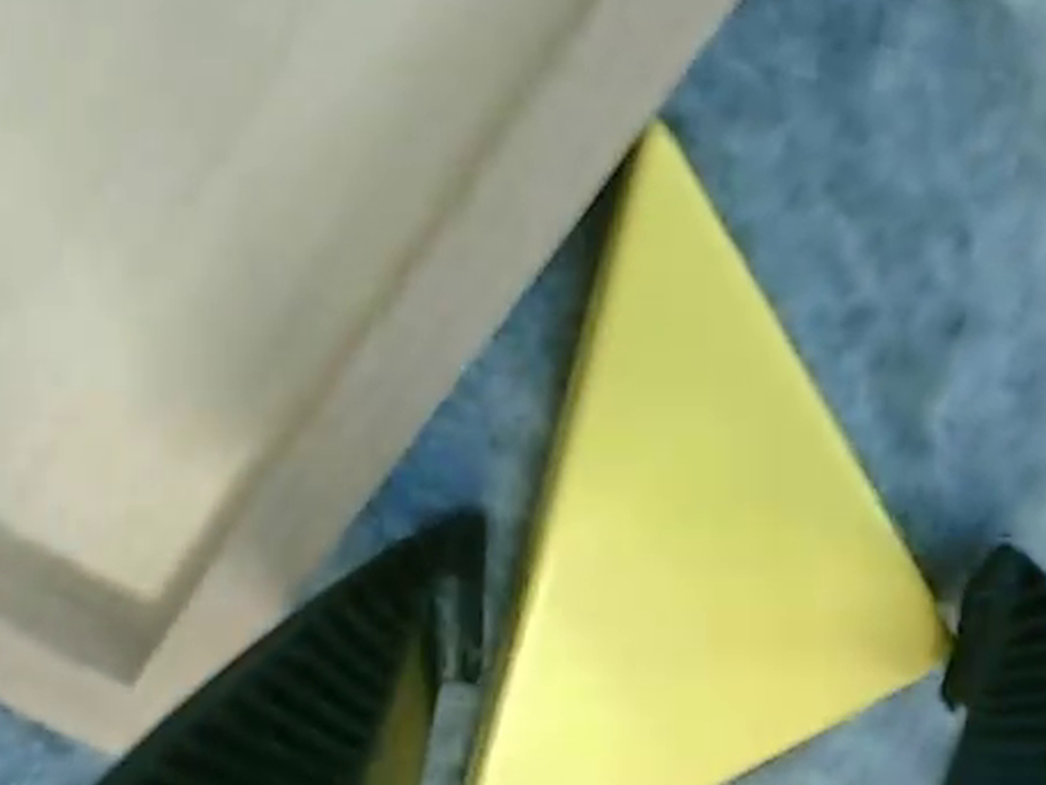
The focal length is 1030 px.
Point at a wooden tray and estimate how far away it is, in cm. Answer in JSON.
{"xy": [200, 113], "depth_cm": 10.0}
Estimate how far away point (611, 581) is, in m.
0.109
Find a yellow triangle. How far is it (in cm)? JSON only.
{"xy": [726, 595], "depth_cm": 11.0}
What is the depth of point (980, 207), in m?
0.106
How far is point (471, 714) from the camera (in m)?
0.122
